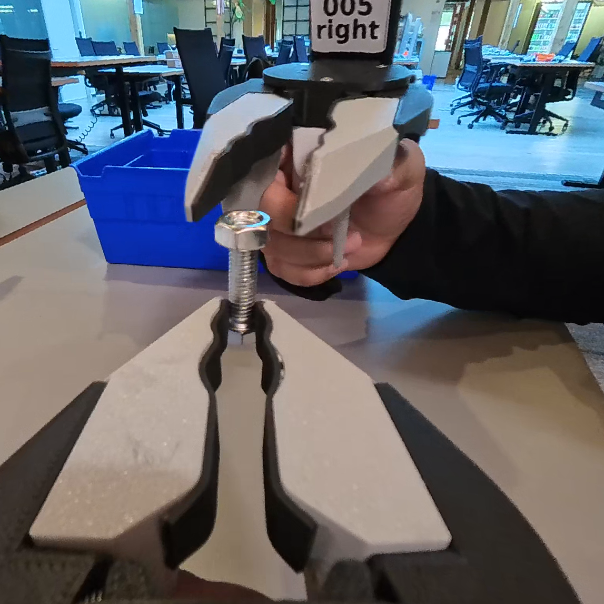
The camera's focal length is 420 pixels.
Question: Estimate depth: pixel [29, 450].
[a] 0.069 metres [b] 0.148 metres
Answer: [a]

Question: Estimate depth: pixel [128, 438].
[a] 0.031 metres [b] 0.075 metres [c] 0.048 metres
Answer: [b]

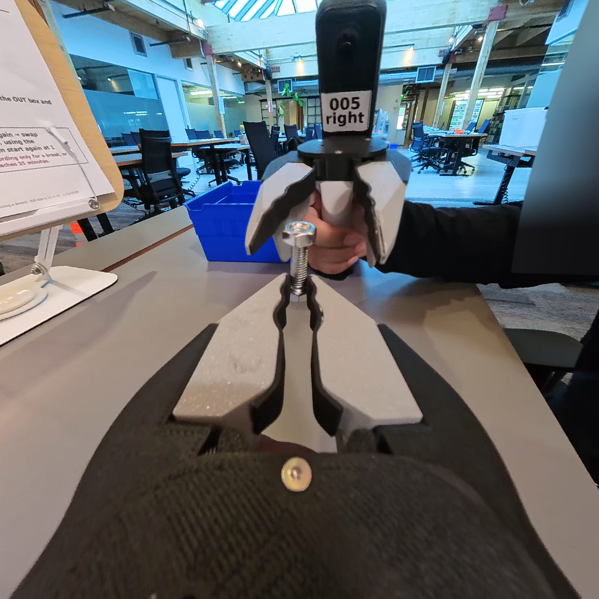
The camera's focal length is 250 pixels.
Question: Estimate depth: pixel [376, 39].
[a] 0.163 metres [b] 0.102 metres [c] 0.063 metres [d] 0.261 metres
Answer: [a]

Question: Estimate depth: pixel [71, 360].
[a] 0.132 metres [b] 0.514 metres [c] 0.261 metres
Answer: [c]

